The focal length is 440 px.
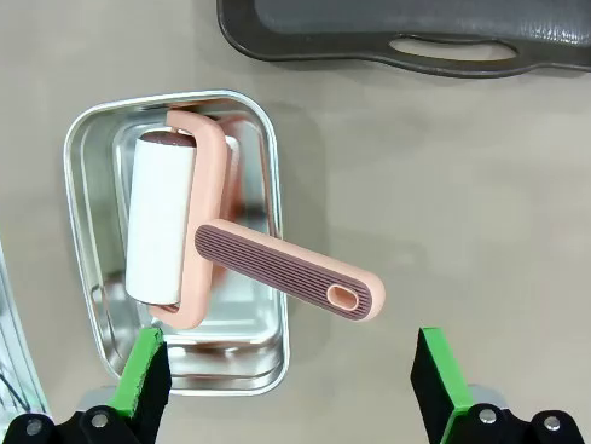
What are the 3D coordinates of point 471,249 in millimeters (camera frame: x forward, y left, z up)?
(288, -123, -19)

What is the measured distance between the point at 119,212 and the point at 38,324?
0.466 feet

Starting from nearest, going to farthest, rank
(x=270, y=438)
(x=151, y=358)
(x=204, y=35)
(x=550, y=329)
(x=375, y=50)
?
(x=151, y=358) < (x=375, y=50) < (x=204, y=35) < (x=550, y=329) < (x=270, y=438)

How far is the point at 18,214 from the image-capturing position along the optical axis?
0.303 metres

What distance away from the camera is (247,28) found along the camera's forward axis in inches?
9.84

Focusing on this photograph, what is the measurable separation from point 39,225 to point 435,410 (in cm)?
31.3

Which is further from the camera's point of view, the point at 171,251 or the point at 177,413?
the point at 177,413

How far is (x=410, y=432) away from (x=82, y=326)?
283 millimetres

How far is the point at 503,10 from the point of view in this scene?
24.4 centimetres

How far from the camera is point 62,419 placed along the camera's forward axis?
348 millimetres

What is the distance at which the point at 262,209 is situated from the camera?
0.284 metres

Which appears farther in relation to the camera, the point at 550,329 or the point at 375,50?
the point at 550,329

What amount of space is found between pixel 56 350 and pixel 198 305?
0.172m

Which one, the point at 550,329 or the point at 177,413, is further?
the point at 177,413

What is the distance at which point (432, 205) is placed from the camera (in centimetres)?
28.3

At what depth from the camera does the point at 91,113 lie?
0.735 feet

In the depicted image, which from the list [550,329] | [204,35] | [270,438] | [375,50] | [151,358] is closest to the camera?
[151,358]

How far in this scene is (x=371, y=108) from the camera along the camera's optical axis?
0.272 metres

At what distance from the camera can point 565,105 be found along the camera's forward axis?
26.0cm

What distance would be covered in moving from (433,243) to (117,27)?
265mm

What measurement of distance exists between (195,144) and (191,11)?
0.321 feet

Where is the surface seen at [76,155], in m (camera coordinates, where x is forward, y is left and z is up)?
(0.237, 0.130, 0.040)

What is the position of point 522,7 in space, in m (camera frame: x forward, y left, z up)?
(0.242, -0.151, 0.144)
